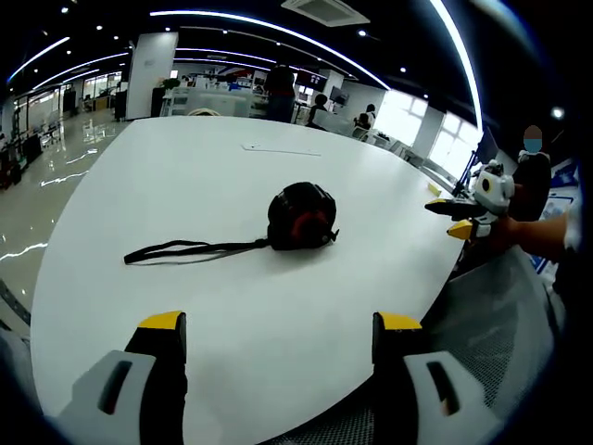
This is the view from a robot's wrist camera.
- Tell me how far into the scene the point at (224, 340) sits, measured from the camera.
(a) 5.8 in
(b) 10.1 in
(c) 3.3 in
- a
- depth from camera for the point at (336, 82)
(a) 350.3 in
(b) 209.6 in
- b
- What is the direct line distance between the point at (327, 158) and the point at (410, 146)?
(a) 224.5 in
(b) 74.3 in
(c) 129.2 in
- a
- Please give distance of the point at (336, 82) from the point at (224, 340).
(a) 569.2 in
(b) 154.4 in
(c) 296.4 in
- c
- How much distance separates the camera from the point at (235, 213)?
(a) 6.0 in
(b) 22.0 in
(c) 11.5 in
- c
- Pick the nearer of the point at (240, 174) and the point at (365, 335).
(a) the point at (365, 335)
(b) the point at (240, 174)
- a
